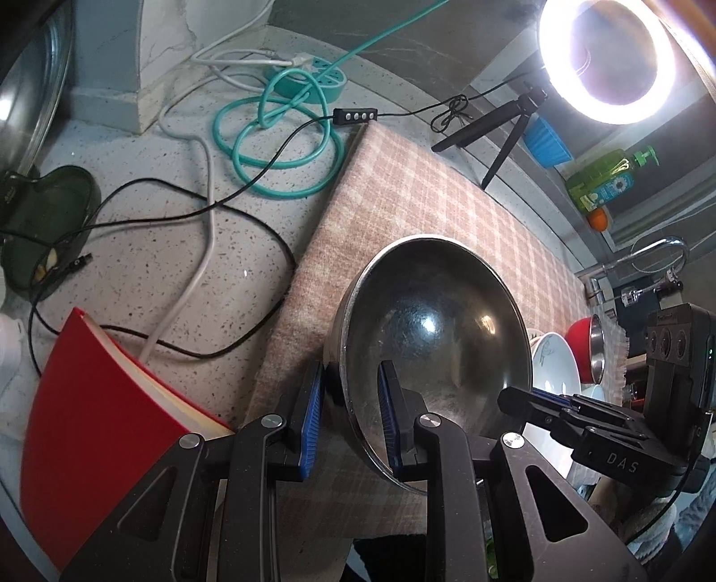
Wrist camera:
### Is the surface at column 148, row 440 farther from the camera than the surface at column 254, row 242, or is it the other way around?
the surface at column 254, row 242

### Camera-to-surface at column 153, row 354 range?
approximately 15.6 cm

### Does the surface at column 424, row 249 or the surface at column 312, row 298 sit farther from the camera?
the surface at column 312, row 298

### What depth would a depth sensor at the camera report for the surface at column 555, row 148?
approximately 37.2 cm

### Would you say the surface at column 510, row 421 sits under 32 cm away from the camera?
yes

### In three-dimensional space, how far apart are the surface at column 148, row 440 and the surface at column 424, row 249?
approximately 18.2 cm

